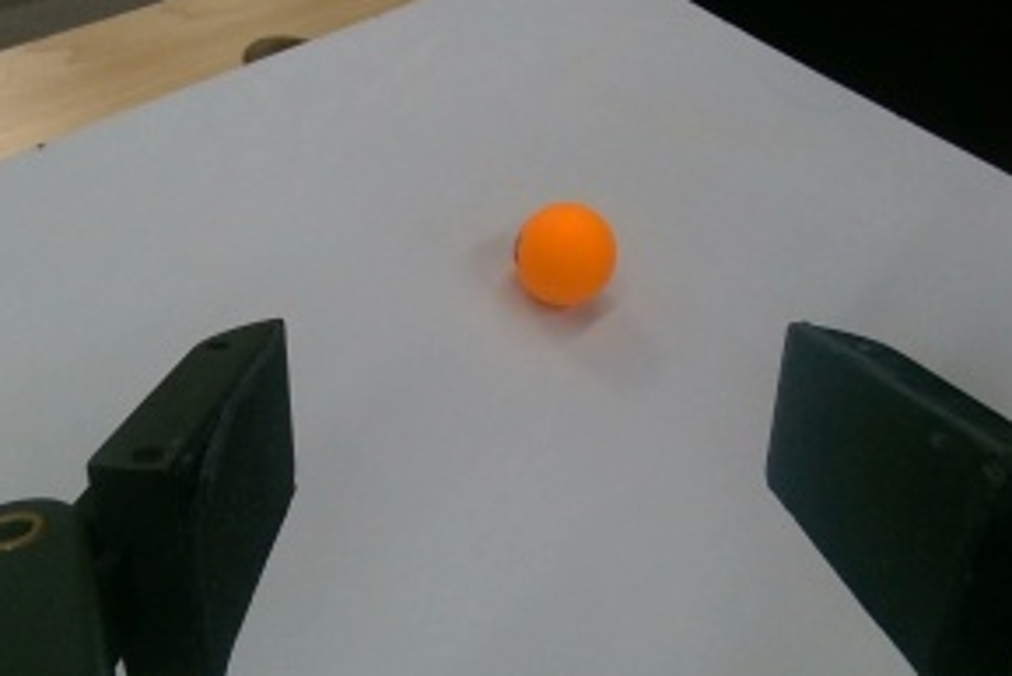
### Jaw opening for the ball at column 565, row 253 in centimetres?
4 cm

### Estimate how far from the lens the ball at column 565, row 253 is. Answer in centimetres.
It's 29 cm away.

